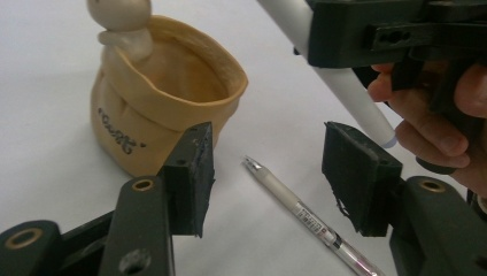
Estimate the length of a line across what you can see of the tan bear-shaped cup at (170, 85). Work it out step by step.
Real size ≈ 8.6 cm
Edges: (93, 88), (246, 83)
Size in the image = √((246 − 93)² + (88 − 83)²) = 153 px
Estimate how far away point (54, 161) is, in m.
0.147
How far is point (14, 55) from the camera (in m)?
0.184
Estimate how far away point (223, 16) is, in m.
0.389
